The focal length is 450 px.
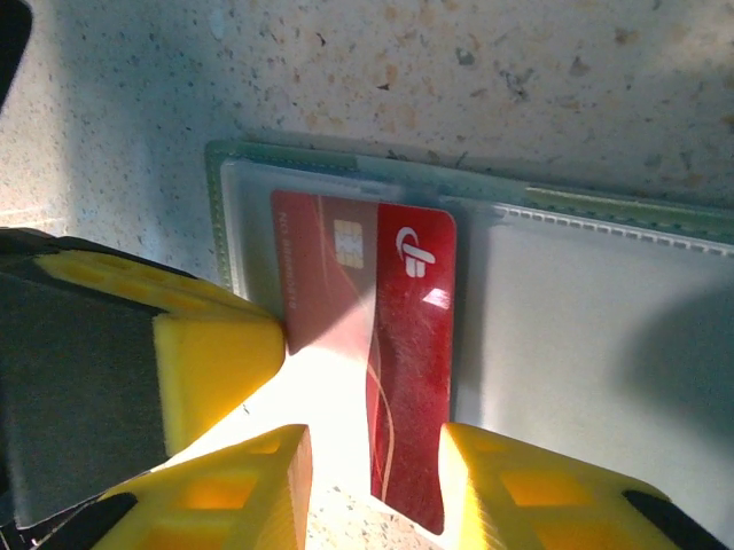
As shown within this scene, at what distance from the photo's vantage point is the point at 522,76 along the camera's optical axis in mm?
79

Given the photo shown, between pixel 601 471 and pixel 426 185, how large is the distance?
61 mm

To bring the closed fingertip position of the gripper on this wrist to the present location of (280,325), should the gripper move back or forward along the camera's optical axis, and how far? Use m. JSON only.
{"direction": "forward", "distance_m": 0.037}

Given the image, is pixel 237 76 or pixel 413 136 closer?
pixel 413 136

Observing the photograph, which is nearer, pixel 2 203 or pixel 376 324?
pixel 376 324

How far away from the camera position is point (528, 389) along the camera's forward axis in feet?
0.29

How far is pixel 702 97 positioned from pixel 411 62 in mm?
52

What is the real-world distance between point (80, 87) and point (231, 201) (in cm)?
13.1

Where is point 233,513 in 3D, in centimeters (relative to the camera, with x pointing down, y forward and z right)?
(3.1, 5.9, -1.8)

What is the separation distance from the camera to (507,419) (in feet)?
0.31

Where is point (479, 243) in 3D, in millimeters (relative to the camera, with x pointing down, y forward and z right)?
(-7, 87, 22)

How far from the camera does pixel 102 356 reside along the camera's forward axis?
0.10 metres

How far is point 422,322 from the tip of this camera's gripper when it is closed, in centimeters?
2.8

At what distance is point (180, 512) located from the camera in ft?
0.19

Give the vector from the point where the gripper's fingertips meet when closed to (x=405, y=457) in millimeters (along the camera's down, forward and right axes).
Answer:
(12, 24, 8)

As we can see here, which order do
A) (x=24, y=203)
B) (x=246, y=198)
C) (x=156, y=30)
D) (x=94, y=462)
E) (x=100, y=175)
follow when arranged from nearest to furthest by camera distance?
(x=94, y=462) → (x=246, y=198) → (x=156, y=30) → (x=100, y=175) → (x=24, y=203)

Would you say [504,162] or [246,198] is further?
[246,198]

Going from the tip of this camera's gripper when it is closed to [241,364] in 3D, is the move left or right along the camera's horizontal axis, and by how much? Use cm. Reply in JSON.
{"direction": "left", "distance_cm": 3.4}

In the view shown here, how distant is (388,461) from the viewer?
0.403 feet

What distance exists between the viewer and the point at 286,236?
120mm

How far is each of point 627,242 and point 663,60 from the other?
27 millimetres

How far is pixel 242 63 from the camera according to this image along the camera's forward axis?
126mm

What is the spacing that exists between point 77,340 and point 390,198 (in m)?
0.07

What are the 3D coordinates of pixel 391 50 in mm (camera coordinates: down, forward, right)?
(-48, 94, 5)

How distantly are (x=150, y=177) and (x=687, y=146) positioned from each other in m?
0.18

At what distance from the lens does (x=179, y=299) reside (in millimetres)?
112

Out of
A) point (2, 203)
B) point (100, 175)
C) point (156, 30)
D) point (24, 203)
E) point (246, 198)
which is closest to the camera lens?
point (246, 198)
